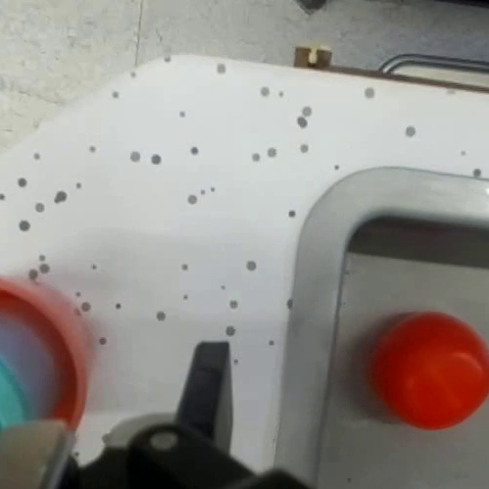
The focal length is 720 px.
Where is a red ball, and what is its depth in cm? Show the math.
Location: (433, 359)
Opposite edges: (390, 328), (473, 411)
Size in pixels = sqrt((473 - 390)^2 + (411 - 328)^2) = 117 px
Real size ≈ 4.5 cm
Depth = focal length * real size / size in pixels = 720 * 4.5 / 117 = 27.7 cm
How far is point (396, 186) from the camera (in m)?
0.230
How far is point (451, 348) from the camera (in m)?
0.275
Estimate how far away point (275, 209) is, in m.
0.227
